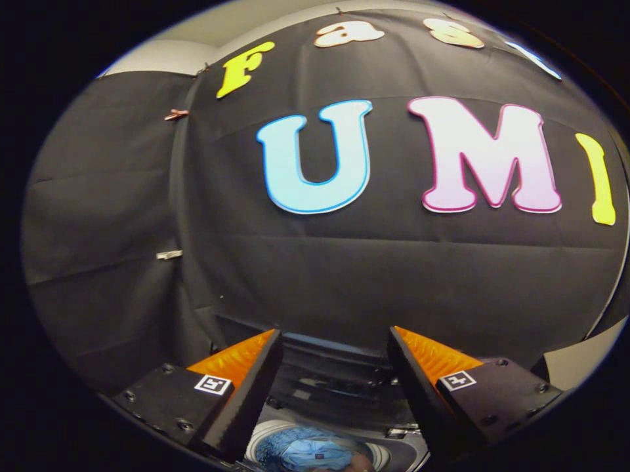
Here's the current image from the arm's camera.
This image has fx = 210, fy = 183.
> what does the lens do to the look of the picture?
it's a wide fisheye view, with curved lines and dark corners around a round image.
> Distance from the spot at pixel 497,164 to the black cloth wall near 369,275? Give it in cm. Just the number.
42.5
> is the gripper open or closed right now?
it's open
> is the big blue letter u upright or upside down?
upright
> camera to the black cloth wall near 369,275 distance pls
Give it in cm. Just the number.
48.8
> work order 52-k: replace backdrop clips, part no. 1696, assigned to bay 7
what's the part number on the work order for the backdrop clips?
1696
